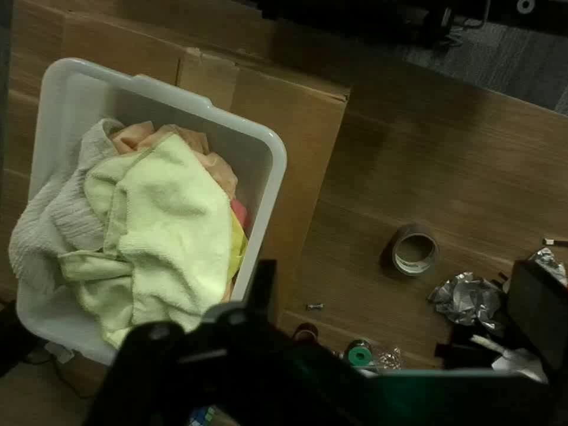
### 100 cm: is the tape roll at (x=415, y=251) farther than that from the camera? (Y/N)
N

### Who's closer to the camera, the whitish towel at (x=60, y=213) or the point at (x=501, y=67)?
the whitish towel at (x=60, y=213)

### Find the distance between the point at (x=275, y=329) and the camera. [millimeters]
110 mm

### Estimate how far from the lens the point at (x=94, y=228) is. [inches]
20 in

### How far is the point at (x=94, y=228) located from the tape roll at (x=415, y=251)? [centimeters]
56 cm

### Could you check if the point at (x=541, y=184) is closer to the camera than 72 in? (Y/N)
Y

